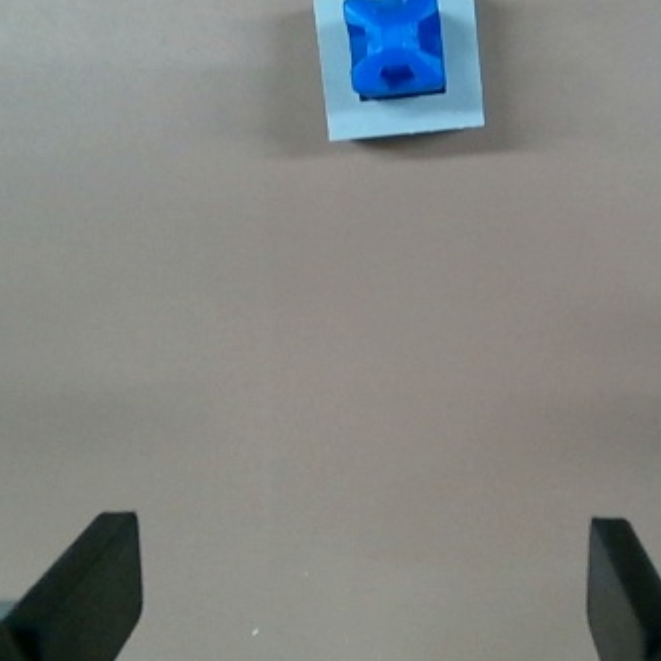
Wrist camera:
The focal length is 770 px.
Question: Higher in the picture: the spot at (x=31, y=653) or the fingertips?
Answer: the fingertips

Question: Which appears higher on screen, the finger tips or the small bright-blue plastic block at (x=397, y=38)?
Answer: the small bright-blue plastic block at (x=397, y=38)

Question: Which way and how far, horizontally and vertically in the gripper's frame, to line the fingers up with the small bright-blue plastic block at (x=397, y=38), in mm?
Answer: left 6 / up 133

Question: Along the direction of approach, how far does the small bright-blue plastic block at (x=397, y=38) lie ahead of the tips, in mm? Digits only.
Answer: 268

